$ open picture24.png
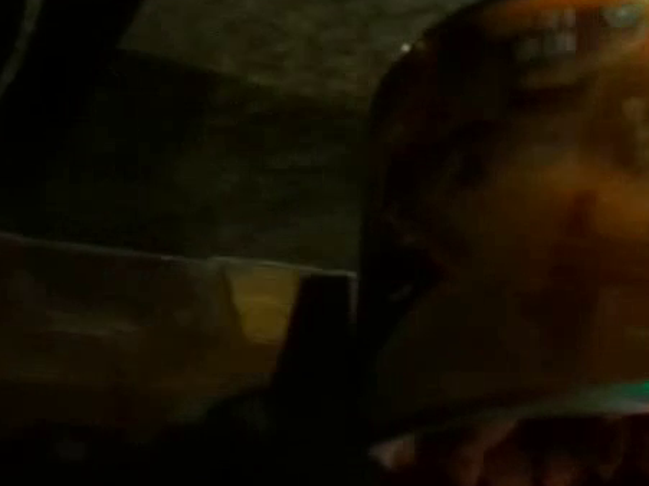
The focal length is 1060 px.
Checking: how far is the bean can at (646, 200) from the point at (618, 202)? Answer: ~0.3cm
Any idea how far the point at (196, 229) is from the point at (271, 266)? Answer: ~5.7cm
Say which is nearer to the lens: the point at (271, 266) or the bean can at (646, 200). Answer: The bean can at (646, 200)
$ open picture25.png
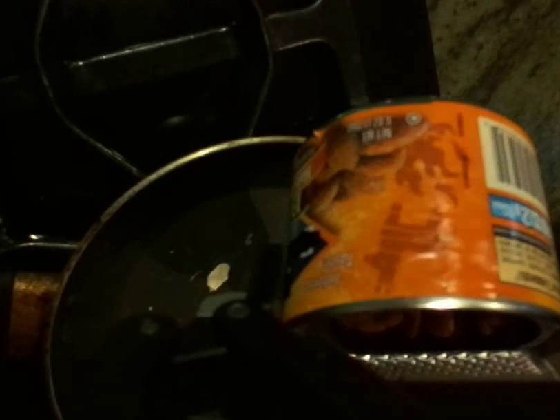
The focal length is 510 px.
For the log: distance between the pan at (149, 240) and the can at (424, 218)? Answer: ~16.4cm
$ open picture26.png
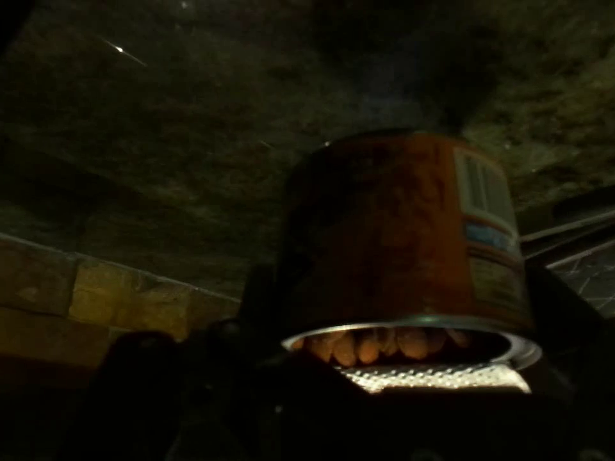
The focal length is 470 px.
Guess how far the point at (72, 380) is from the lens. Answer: ~32.5cm
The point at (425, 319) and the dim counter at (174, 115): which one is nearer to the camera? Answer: The point at (425, 319)
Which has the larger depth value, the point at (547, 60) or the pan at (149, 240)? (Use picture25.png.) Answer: The point at (547, 60)
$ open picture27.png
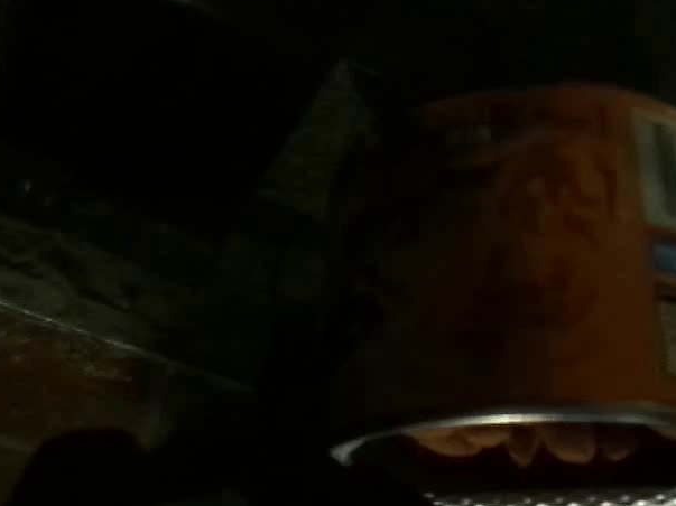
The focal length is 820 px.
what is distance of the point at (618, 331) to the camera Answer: ~11.7cm
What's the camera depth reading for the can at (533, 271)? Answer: ~12.2cm
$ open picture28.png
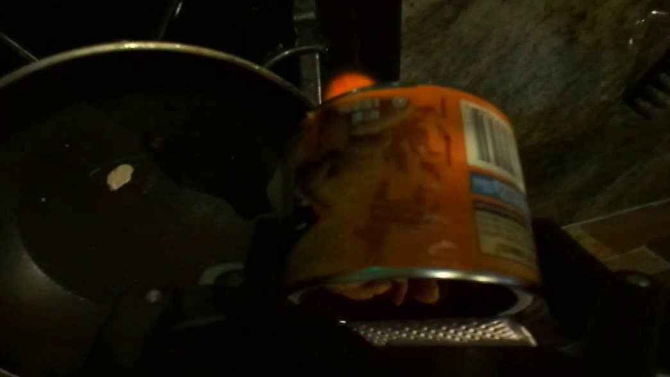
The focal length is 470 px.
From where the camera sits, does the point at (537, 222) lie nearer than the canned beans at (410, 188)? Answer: No
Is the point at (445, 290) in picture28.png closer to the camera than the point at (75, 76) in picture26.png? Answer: Yes
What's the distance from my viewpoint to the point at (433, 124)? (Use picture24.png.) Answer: ~14.0cm
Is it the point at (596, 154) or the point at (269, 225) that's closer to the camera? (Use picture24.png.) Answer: The point at (596, 154)
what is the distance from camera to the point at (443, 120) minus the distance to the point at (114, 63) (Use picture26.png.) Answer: ~4.0cm
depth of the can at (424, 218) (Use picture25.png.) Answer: ~12.5cm
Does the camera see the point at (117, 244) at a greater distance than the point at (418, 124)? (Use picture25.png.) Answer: Yes
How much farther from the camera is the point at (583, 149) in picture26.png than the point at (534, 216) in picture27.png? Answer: 13.5cm
